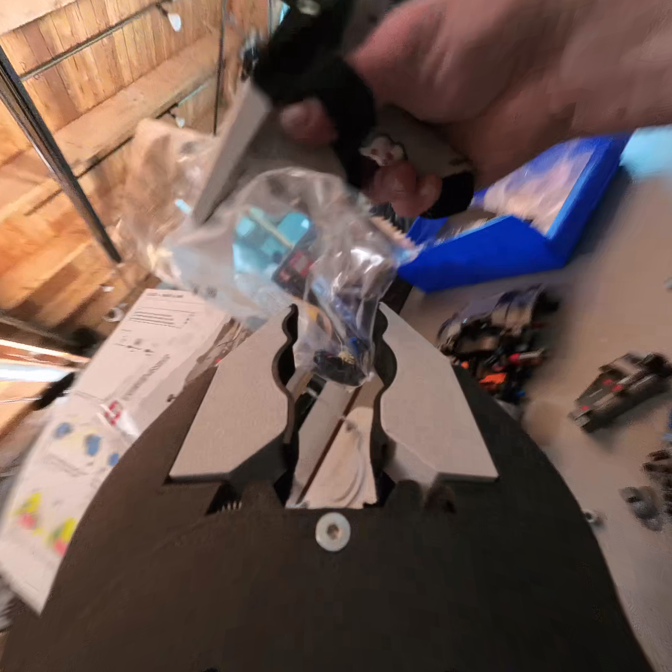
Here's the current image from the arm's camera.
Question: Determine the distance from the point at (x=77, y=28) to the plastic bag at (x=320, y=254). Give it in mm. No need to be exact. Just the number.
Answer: 4059

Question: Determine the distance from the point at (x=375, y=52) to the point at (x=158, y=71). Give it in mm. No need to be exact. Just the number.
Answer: 4841

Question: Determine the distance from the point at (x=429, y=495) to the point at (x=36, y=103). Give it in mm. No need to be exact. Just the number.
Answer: 4165

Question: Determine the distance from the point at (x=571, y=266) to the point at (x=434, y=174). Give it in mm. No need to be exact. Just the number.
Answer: 275

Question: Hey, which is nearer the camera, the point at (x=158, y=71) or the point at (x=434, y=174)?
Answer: point at (x=434, y=174)

